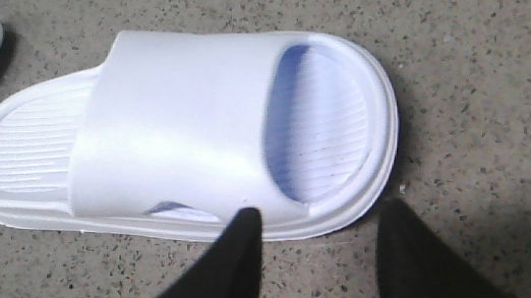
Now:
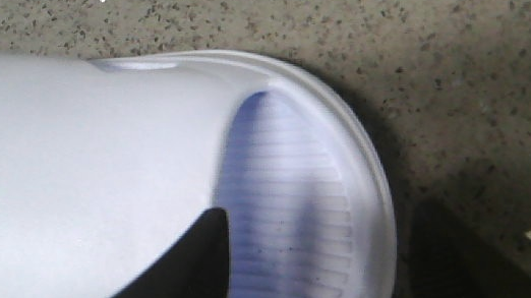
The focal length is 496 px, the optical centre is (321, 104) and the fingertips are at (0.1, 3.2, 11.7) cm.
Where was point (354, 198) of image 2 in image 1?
[369, 105]
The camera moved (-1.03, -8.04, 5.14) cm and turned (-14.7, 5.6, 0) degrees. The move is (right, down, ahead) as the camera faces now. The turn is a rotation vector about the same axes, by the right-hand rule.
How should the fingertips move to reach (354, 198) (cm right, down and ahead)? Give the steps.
In image 1: (369, 105)
Lens distortion: small
With the camera's turn undone = (369, 105) rotated by (14.7, -5.6, 0) degrees = (321, -25)
Shift in y = -25 − 198 = -223 px
Pixels from centre = -25 − 104 = -129 px
Depth = (focal length × move down − pixels from centre × move ahead) / shift = (496 × (-8.04) − (-129) × 5.14) / (-223) = (-3987.84 − (-663.06)) / (-223) = -3324.78 / (-223) = 14.9 cm
Right of the camera = (x − centre x) × depth / focal length = (354 − 321) × 14.9 / 496 = 1.0 cm
Down from the camera = (y − centre y) × depth / focal length = (198 − 104) × 14.9 / 496 = 2.8 cm
From the fingertips = (right, down, depth) − fingertips = (1.0, 2.8, 14.9) − (0.1, 3.2, 11.7) = (0.9, -0.4, 3.2) cm
Between the fingers? no
